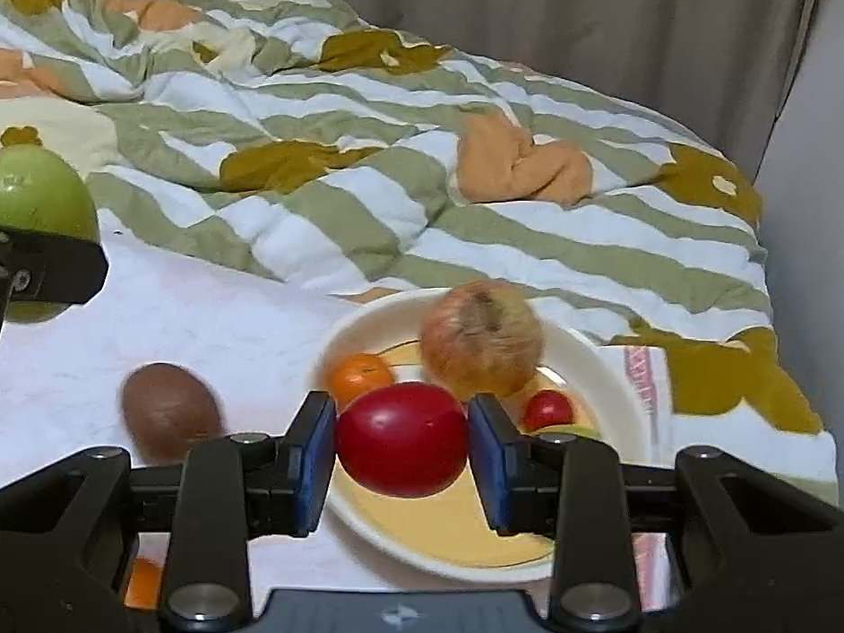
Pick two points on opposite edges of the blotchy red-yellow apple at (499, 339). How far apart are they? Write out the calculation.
True size ≈ 7.1 cm
Endpoints: (418, 343), (545, 338)
Size in pixels = √((545 − 418)² + (343 − 338)²) = 127 px
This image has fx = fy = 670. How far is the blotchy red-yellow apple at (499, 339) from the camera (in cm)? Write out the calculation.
Depth = focal length × true size ÷ size in pixels = 670 × 7.1 ÷ 127 = 37.5 cm
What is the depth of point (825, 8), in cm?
103.7
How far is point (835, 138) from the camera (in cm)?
95.8
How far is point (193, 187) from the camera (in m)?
0.850
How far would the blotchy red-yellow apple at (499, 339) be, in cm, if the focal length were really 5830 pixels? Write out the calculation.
Depth = focal length × true size ÷ size in pixels = 5830 × 7.1 ÷ 127 = 325.9 cm
